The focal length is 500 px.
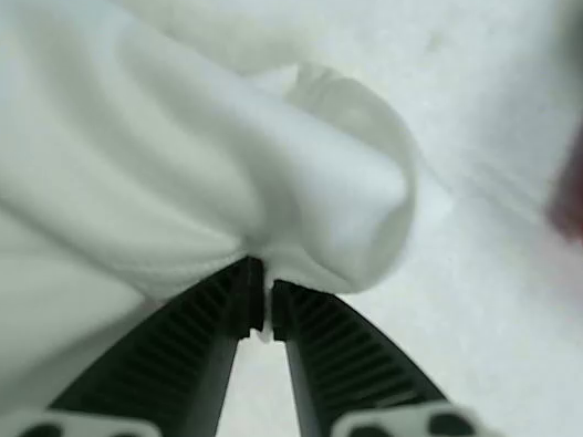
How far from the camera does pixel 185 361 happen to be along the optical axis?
100mm

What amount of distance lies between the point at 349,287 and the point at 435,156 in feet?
0.137

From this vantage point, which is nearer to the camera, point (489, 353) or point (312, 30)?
point (312, 30)

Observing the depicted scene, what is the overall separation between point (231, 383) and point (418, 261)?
0.060 m

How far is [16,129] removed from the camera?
0.391 ft

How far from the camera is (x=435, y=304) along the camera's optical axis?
142 mm

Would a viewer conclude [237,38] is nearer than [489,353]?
Yes

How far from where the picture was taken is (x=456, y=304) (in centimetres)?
14.3

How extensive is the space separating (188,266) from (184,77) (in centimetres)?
4.8

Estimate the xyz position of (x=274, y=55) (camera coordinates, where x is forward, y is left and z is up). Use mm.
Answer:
(124, 4, 41)

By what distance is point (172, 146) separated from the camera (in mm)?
125

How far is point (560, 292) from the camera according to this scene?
148 millimetres

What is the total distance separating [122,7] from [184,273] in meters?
0.068

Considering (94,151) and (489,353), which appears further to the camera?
(489,353)

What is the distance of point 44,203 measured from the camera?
122 mm

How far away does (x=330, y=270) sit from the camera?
0.449 ft

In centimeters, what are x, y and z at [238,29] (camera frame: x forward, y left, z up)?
(12.1, 1.3, 4.6)

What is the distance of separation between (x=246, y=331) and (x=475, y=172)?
74 mm

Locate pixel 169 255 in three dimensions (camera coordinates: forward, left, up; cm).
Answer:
(13.1, 3.2, -1.0)

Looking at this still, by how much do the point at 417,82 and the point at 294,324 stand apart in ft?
0.227

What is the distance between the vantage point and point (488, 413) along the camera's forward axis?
0.493 ft
